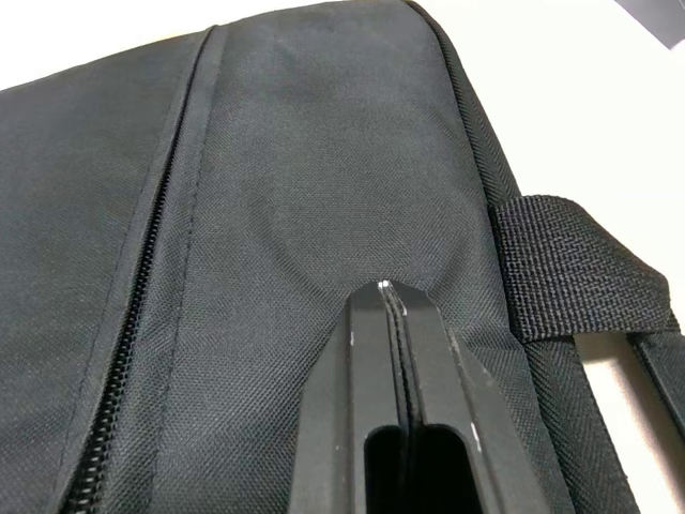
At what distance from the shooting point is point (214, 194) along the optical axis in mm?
118

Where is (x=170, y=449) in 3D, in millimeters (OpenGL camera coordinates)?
(-32, -36, -78)

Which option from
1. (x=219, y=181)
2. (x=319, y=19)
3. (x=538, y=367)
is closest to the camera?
(x=538, y=367)

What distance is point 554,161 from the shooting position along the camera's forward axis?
0.149 metres

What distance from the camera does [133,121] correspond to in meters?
0.152

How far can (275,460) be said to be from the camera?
77 millimetres

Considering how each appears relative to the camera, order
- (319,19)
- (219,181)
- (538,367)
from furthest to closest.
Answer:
1. (319,19)
2. (219,181)
3. (538,367)

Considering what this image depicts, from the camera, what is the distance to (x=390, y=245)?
0.353ft

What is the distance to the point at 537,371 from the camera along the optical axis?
8.9 centimetres

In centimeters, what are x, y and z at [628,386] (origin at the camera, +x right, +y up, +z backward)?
(7.0, -3.2, -10.2)

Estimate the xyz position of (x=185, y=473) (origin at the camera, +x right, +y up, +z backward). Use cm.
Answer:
(-2.9, -4.0, -7.6)

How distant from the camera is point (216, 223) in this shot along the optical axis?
0.112m

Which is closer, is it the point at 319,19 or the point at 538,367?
the point at 538,367

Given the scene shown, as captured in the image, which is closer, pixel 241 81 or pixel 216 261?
pixel 216 261

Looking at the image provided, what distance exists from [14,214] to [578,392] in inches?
6.42

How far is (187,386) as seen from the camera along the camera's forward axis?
0.278 feet

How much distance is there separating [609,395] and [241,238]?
3.96 inches

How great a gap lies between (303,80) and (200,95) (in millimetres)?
37

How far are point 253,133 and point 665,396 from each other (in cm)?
13.0

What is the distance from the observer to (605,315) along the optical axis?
9.0cm

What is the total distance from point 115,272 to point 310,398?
0.234 feet

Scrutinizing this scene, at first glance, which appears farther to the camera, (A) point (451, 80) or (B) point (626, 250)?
(A) point (451, 80)

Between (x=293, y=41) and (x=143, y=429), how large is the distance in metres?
0.138
